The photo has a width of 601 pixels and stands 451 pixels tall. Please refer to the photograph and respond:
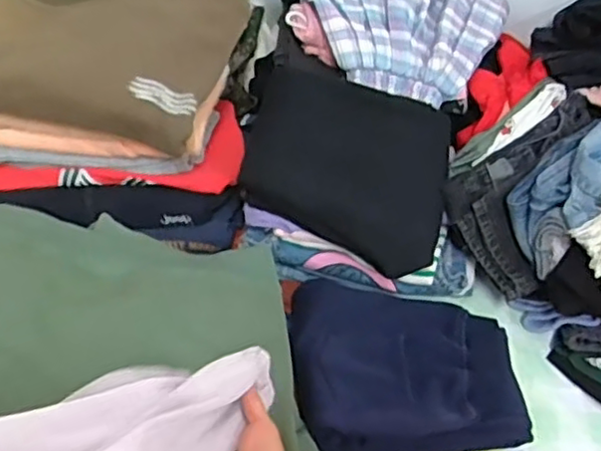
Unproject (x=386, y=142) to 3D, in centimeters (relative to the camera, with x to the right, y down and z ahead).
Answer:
(10.9, -10.4, 82.9)

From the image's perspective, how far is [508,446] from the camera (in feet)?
2.569

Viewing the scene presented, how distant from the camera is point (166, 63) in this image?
747 mm

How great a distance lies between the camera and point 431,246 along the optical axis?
2.796 feet

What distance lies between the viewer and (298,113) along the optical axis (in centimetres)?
85.4

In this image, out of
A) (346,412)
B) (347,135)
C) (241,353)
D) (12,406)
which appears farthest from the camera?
(347,135)

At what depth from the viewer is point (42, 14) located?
0.756 meters

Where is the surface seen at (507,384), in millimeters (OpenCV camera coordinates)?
(260, 199, 818)

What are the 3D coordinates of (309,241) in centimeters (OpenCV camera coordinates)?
(1.3, 2.1, 87.5)

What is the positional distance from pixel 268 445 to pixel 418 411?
301 millimetres

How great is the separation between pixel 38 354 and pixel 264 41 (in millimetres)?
668

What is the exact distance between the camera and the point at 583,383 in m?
0.840

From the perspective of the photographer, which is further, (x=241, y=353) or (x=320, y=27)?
(x=320, y=27)

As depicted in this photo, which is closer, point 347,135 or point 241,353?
point 241,353

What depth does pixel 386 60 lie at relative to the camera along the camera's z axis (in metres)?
0.885

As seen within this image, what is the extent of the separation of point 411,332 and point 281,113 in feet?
1.066

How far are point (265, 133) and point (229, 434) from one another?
434 millimetres

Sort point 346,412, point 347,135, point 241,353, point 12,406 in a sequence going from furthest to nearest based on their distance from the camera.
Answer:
1. point 347,135
2. point 346,412
3. point 12,406
4. point 241,353

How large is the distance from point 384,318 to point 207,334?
0.749 ft

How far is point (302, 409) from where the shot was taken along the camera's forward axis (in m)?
0.757

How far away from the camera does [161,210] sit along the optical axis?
2.890 feet

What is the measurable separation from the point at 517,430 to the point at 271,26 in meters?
0.756

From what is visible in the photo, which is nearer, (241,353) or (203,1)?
(241,353)
